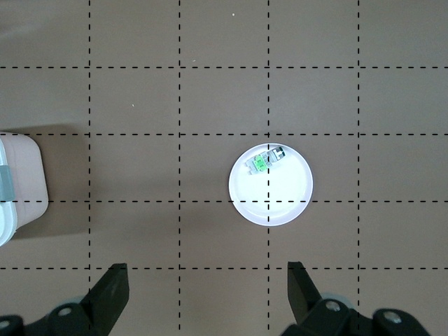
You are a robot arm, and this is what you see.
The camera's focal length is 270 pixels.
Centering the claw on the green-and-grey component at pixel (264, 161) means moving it 4 in to the right and 1 in up.
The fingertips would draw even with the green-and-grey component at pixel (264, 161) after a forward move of 16 in.
